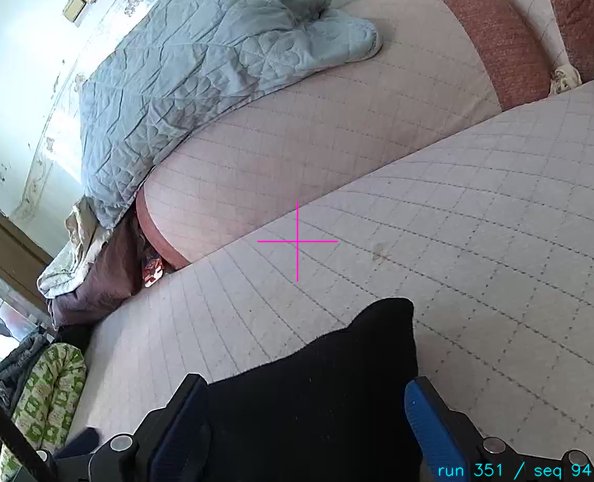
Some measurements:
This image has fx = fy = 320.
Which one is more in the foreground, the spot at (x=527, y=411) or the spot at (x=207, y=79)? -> The spot at (x=527, y=411) is closer.
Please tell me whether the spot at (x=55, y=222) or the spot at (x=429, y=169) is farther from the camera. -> The spot at (x=55, y=222).
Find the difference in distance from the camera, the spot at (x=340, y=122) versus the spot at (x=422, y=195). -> The spot at (x=340, y=122) sits 9.5 centimetres further back.
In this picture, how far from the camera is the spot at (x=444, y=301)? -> Around 20.7 centimetres.
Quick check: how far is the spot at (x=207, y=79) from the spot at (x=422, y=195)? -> Somewhere around 32.1 centimetres.
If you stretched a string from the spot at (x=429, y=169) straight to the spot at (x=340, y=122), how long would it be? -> Looks like 13.6 centimetres.
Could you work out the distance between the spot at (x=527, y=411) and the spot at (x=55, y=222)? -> About 153.7 centimetres.
